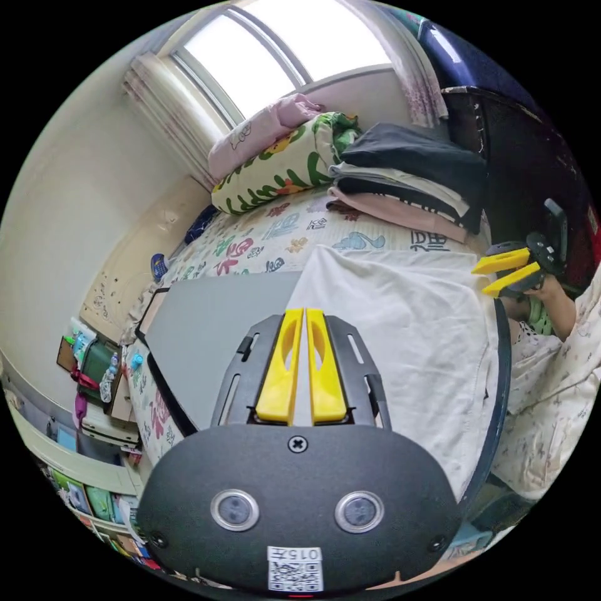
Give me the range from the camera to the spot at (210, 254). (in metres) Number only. 1.06
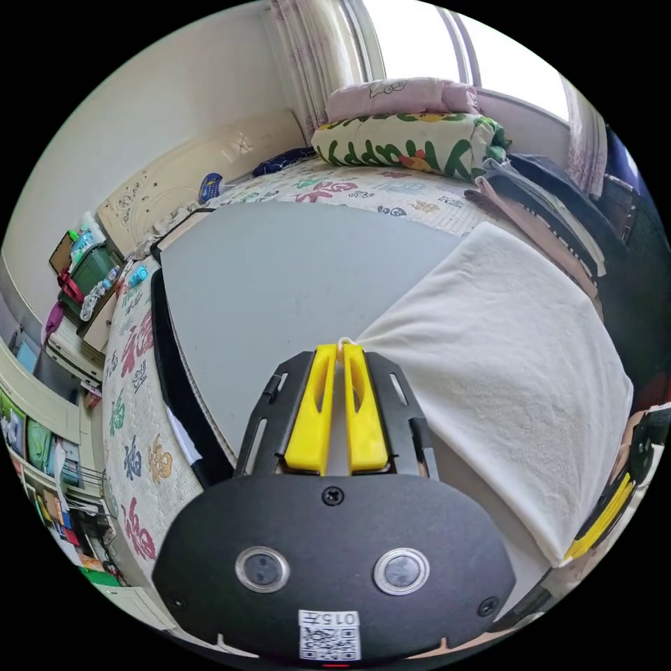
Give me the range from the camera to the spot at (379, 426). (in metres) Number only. 0.07
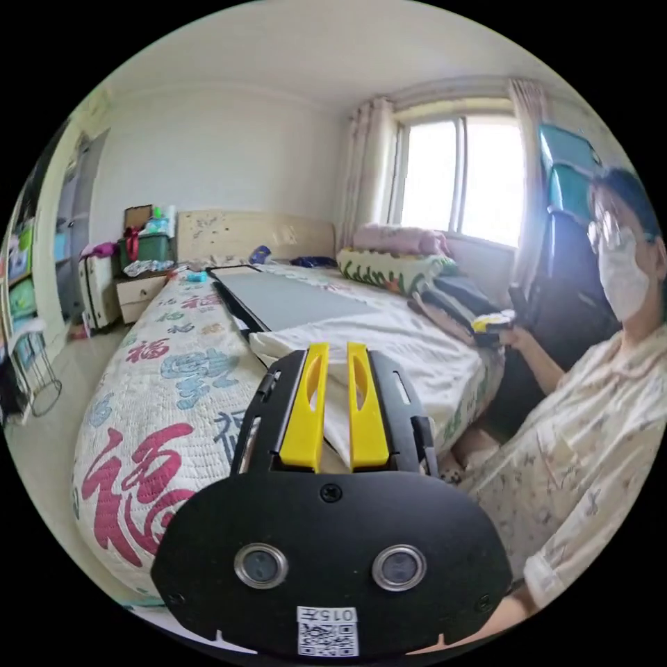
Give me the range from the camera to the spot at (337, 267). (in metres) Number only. 2.64
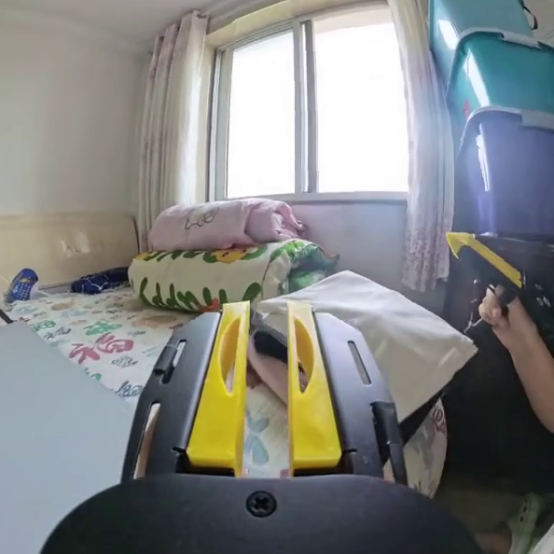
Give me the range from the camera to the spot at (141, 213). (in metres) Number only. 2.32
